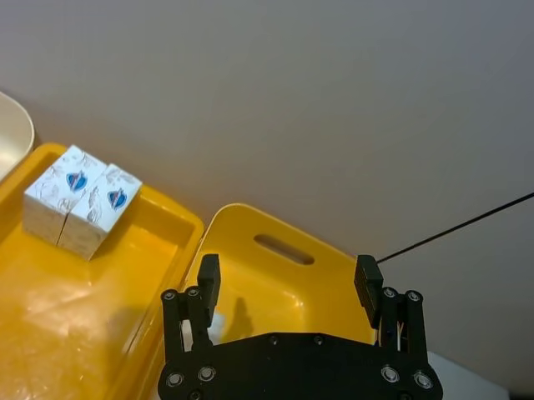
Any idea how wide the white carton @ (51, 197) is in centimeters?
3.5
